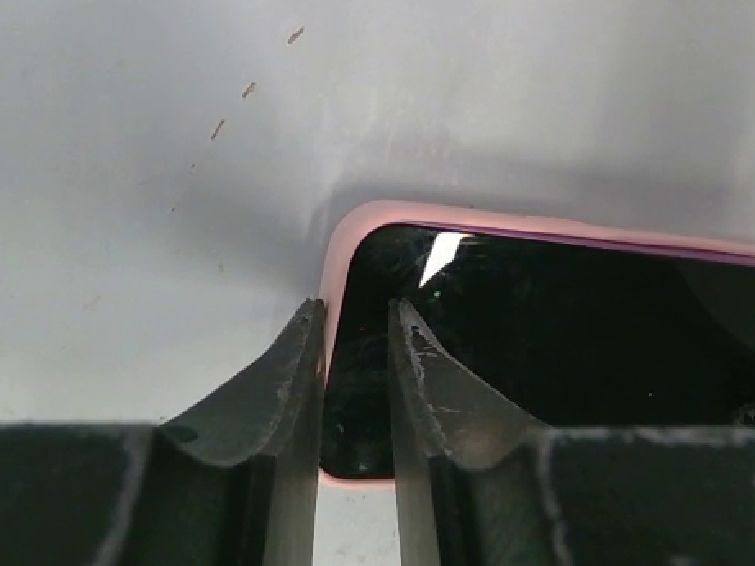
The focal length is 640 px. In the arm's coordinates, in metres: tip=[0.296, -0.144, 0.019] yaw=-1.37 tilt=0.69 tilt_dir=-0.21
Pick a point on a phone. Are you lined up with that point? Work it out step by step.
Phone: at (598, 327)
Spot straight below the gripper: (354, 310)
Offset right in the picture ≈ 0.067 m
Offset up in the picture ≈ -0.014 m
Picture right, in the arm's axes = (cos(yaw), sin(yaw)) = (cos(-1.37), sin(-1.37)) = (0.199, -0.980)
Picture up, in the arm's axes = (-sin(yaw), cos(yaw)) = (0.980, 0.199)
Move = offset right × picture right + offset up × picture up = 0.067 × (0.199, -0.980) + (-0.014) × (0.980, 0.199) = (0.000, -0.068) m
Goal = tip + move = (0.296, -0.144) + (0.000, -0.068) = (0.296, -0.212) m
Distance to move = √(0.000² + (-0.068)²) = 0.068 m
Lined up (within 0.02 m)? 0.068 ≥ 0.02, so no
